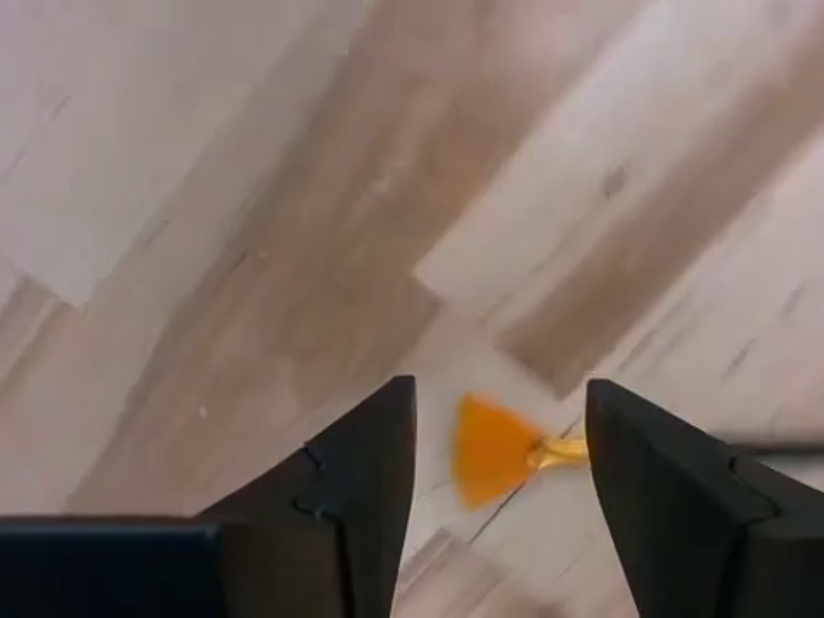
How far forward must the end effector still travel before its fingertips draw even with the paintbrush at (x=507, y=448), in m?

0.008 m

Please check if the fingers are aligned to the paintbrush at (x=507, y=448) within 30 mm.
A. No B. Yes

B

